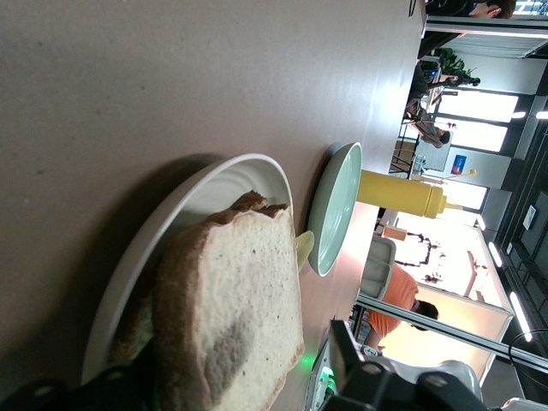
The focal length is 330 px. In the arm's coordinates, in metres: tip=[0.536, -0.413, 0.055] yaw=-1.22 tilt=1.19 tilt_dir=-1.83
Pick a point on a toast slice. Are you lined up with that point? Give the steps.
Toast slice: at (227, 321)
Spot straight below the gripper: (255, 334)
Offset right in the picture ≈ -0.012 m
Offset up in the picture ≈ 0.025 m
Picture right, in the arm's axes = (cos(yaw), sin(yaw)) = (cos(-1.22), sin(-1.22)) = (0.344, -0.939)
Picture up, in the arm's axes = (-sin(yaw), cos(yaw)) = (0.939, 0.344)
Move = offset right × picture right + offset up × picture up = -0.012 × (0.344, -0.939) + 0.025 × (0.939, 0.344) = (0.019, 0.020) m
Target = tip + move = (0.536, -0.413) + (0.019, 0.020) = (0.555, -0.393) m
Length of the move = √(0.019² + 0.020²) = 0.028 m
Lined up (within 0.02 m)? 0.028 ≥ 0.02, so no
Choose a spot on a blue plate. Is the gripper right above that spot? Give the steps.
Blue plate: at (330, 194)
Spot straight below the gripper: (255, 334)
Offset right in the picture ≈ 0.244 m
Offset up in the picture ≈ -0.079 m, after correcting for the viewing angle (in raw pixels, the point is above the landing spot)
Picture right, in the arm's axes = (cos(yaw), sin(yaw)) = (cos(-1.22), sin(-1.22)) = (0.344, -0.939)
Picture up, in the arm's axes = (-sin(yaw), cos(yaw)) = (0.939, 0.344)
Move = offset right × picture right + offset up × picture up = 0.244 × (0.344, -0.939) + (-0.079) × (0.939, 0.344) = (0.010, -0.256) m
Target = tip + move = (0.536, -0.413) + (0.010, -0.256) = (0.546, -0.669) m
Length of the move = √(0.010² + (-0.256)²) = 0.256 m
Lined up (within 0.02 m)? 0.256 ≥ 0.02, so no
